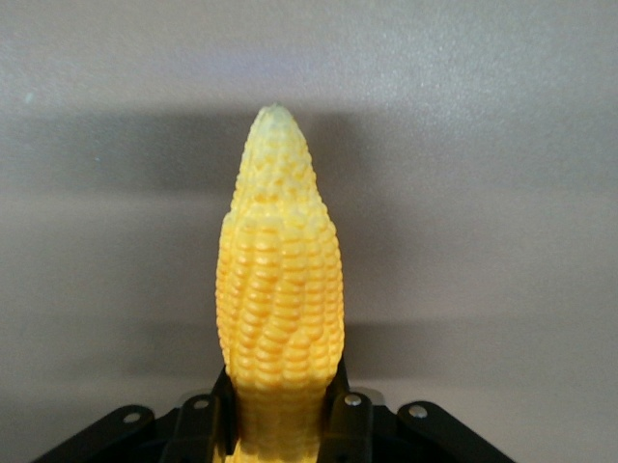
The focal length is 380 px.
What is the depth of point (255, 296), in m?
0.11
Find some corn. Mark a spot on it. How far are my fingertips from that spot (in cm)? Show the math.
Where the fingertips would meet: at (286, 368), depth ~ 16.4 cm
Corn: at (280, 282), depth ~ 11.3 cm
Forward = object depth - fingertip depth = 11.3 - 16.4 = -5.1 cm
Right of the fingertips ~ 0.2 cm
Down from the fingertips ~ -4.5 cm
Distance = sqrt(forward**2 + right**2 + down**2) = sqrt((-5.1)**2 + 0.2**2 + (-4.5)**2) = 6.8 cm
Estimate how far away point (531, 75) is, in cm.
12.5
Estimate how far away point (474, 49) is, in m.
0.12
